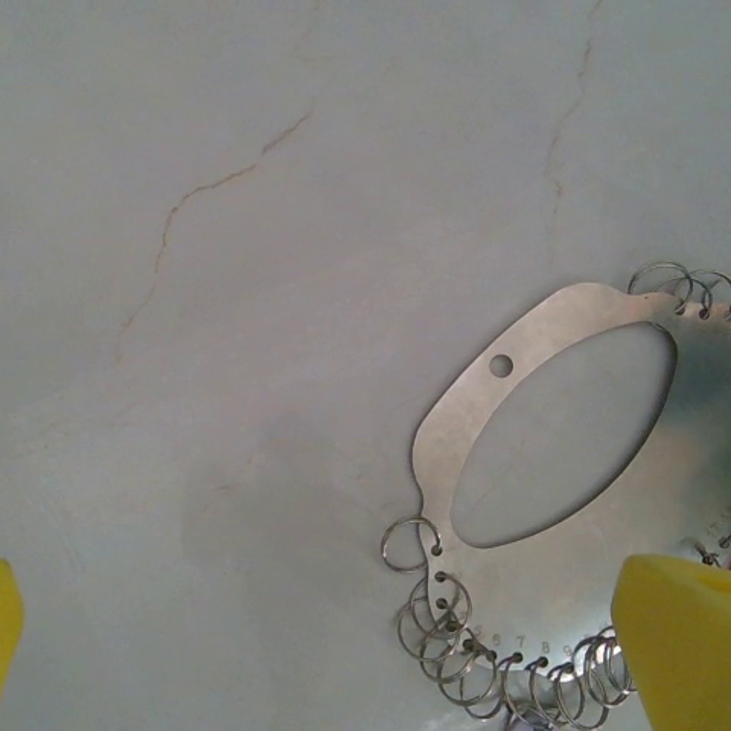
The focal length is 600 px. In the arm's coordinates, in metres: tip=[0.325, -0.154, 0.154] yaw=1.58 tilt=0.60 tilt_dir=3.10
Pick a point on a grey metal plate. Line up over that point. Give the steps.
Grey metal plate: at (541, 587)
Spot straight below the gripper: (304, 511)
Offset right in the image ≈ 0.090 m
Offset up in the image ≈ -0.030 m
Image right, in the arm's axes = (cos(yaw), sin(yaw)) = (cos(1.58), sin(1.58)) = (-0.009, 1.000)
Image up, in the arm's axes = (-sin(yaw), cos(yaw)) = (-1.000, -0.009)
Move = offset right × image right + offset up × image up = 0.090 × (-0.009, 1.000) + (-0.030) × (-1.000, -0.009) = (0.029, 0.090) m
Target = tip + move = (0.325, -0.154) + (0.029, 0.090) = (0.354, -0.064) m
Distance to move = √(0.029² + 0.090²) = 0.095 m
Lined up already (within 0.02 m)? 0.095 ≥ 0.02, so no
